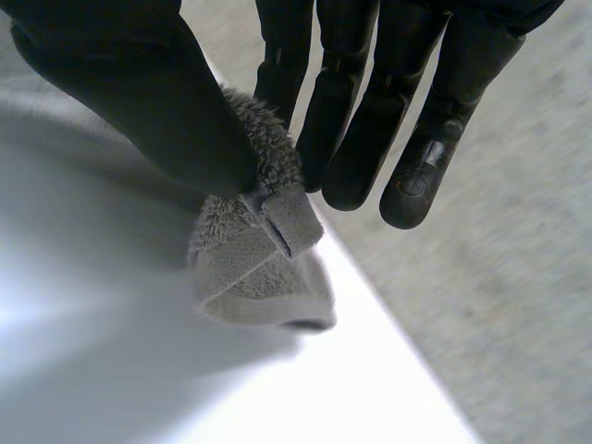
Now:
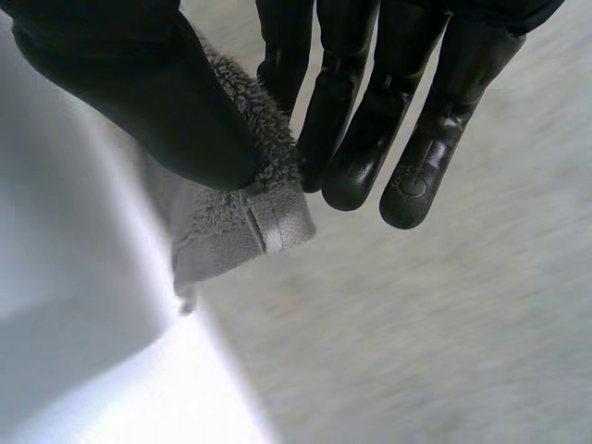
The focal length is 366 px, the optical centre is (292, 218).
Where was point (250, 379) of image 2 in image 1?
[446, 396]
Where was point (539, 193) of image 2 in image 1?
out of view
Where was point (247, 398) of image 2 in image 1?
[450, 415]
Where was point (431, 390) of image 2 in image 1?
out of view
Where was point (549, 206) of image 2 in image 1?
out of view
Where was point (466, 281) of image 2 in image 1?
out of view
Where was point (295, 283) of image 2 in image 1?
[486, 291]
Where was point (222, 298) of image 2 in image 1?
[405, 311]
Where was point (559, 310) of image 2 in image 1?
out of view
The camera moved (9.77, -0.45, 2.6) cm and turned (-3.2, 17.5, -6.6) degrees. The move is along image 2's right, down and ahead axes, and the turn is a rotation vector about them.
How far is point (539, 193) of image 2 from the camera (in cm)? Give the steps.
Same point in image 1: out of view, so can't triangulate
Estimated depth ≈ 52.8 cm
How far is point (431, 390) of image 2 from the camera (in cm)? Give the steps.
Same point in image 1: out of view, so can't triangulate
Estimated depth ≈ 56.7 cm
